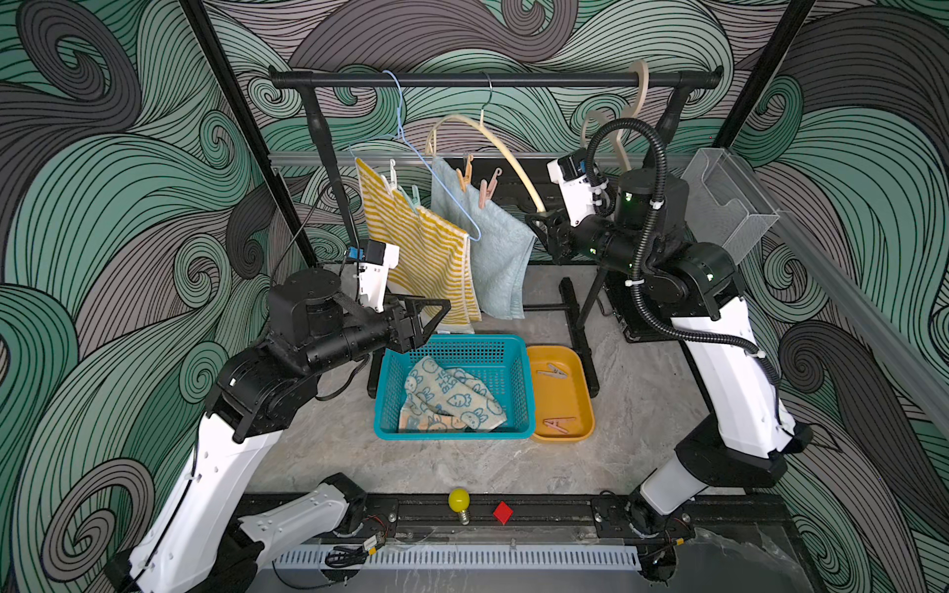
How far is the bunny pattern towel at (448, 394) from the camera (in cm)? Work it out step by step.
Actual span ≈ 22.0 cm
Edges: (404, 394), (492, 394)
Span in pixels = 492 - 404 = 88 px
Focal length ≈ 360 px
Distance = focal length × actual span / span in pixels = 360 × 22.0 / 88 = 90.0 cm
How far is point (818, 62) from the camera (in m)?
0.702
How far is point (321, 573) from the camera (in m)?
0.693
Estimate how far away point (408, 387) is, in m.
0.921
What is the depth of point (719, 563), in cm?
70.4
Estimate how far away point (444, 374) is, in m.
0.898
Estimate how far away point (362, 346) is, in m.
0.442
